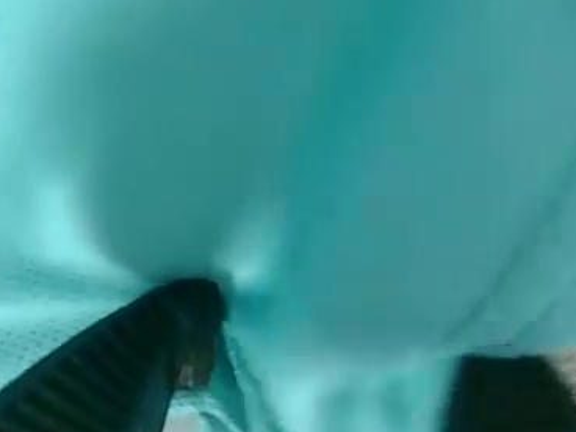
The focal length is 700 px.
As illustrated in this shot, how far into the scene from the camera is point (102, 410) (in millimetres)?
94

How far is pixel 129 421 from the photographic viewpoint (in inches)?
3.68

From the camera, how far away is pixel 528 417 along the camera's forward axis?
95mm

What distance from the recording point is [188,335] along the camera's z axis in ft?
0.382

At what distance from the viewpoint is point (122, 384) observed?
9.9 cm

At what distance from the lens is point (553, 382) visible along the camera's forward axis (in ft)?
0.333

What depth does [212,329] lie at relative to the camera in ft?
0.399

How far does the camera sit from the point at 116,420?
9.3 cm
